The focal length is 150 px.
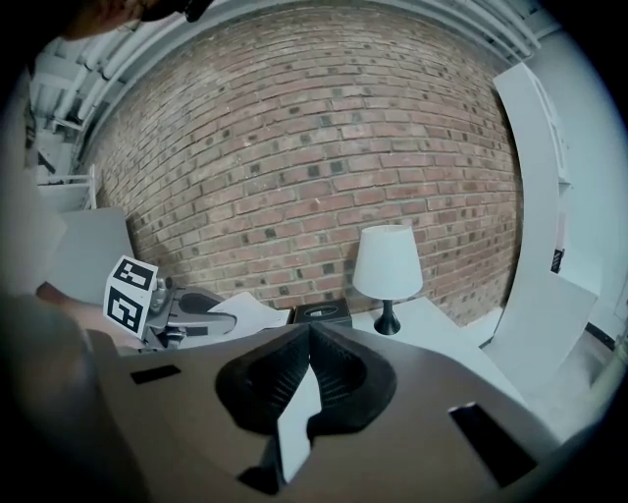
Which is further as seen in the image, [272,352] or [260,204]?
[260,204]

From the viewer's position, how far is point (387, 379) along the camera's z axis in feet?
0.133

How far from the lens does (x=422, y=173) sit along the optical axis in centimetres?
45.4

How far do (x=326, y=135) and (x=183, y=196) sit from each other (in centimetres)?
62.3

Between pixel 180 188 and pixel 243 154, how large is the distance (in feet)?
1.082

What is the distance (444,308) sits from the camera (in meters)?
0.604

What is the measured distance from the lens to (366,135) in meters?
0.430

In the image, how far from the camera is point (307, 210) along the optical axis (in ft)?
1.660

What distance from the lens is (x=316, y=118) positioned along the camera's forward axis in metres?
0.420

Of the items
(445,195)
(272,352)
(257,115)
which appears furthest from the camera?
(445,195)

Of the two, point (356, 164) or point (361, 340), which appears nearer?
point (361, 340)

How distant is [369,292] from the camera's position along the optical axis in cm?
38.7

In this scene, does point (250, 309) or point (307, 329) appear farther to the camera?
point (250, 309)

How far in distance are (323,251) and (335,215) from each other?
0.451ft

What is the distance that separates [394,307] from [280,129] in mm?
832

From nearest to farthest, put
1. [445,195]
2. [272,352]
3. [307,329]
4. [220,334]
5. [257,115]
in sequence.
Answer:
[272,352] → [307,329] → [220,334] → [257,115] → [445,195]

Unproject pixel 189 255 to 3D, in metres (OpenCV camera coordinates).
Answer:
(-0.552, 0.029, 0.565)

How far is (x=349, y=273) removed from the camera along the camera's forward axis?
56.2cm

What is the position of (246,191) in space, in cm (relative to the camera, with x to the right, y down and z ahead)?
(-23.4, -21.1, 49.2)

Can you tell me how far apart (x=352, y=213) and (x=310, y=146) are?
0.274 m

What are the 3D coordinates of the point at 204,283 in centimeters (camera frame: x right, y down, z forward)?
(-49.8, 15.8, 59.7)

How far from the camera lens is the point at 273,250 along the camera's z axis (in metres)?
0.546

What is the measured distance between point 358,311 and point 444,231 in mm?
509
